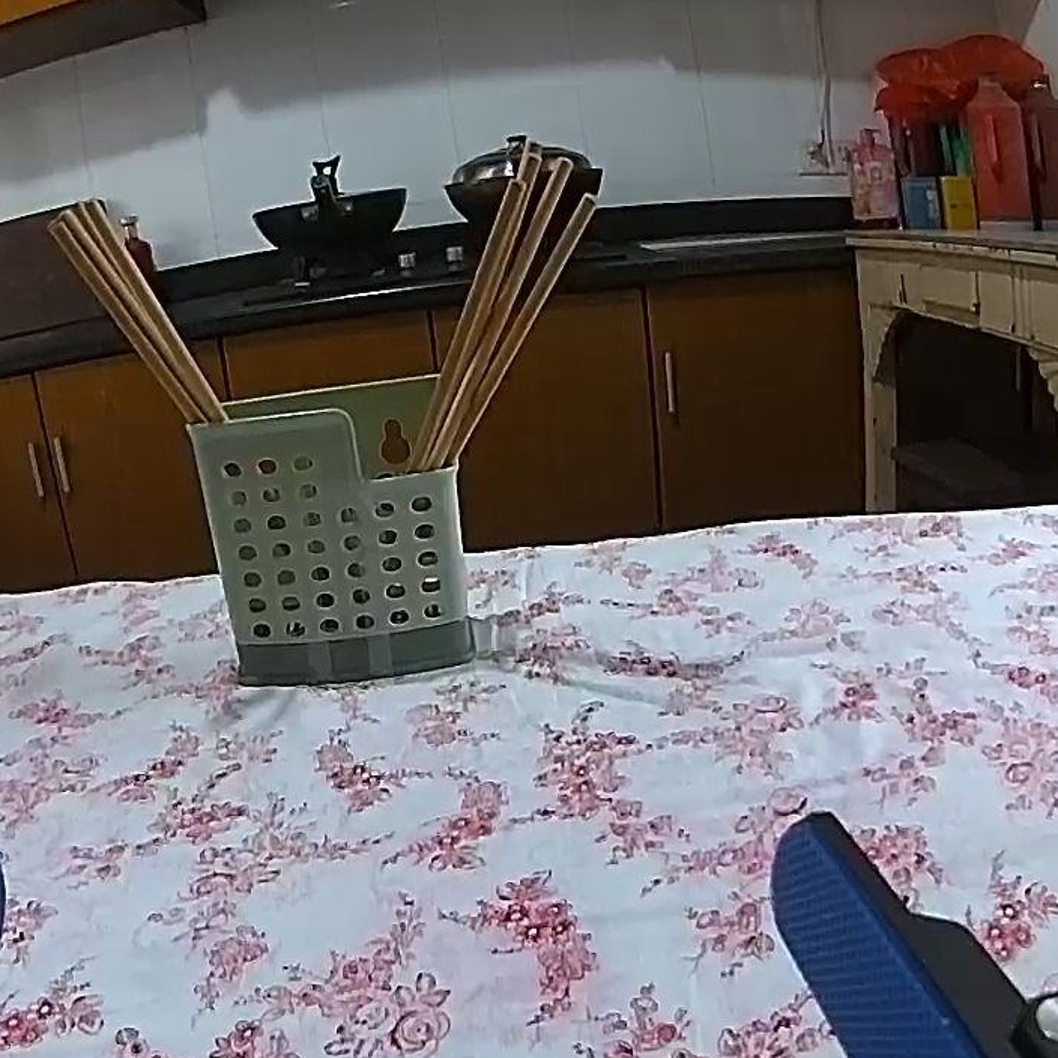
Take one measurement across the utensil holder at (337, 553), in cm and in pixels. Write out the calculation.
Physical span ≈ 12.4 cm
Edge pixels: (216, 551), (459, 519)
Span in pixels = sqrt((459 - 216)^2 + (551 - 519)^2) = 245 px
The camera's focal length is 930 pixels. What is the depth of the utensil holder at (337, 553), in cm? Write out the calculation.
Depth = focal length * physical span / span in pixels = 930 * 12.4 / 245 = 47.1 cm
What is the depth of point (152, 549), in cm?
176.4
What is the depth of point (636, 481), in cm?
164.8
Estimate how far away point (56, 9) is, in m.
1.60
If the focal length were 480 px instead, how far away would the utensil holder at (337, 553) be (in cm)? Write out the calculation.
Depth = focal length * physical span / span in pixels = 480 * 12.4 / 245 = 24.3 cm
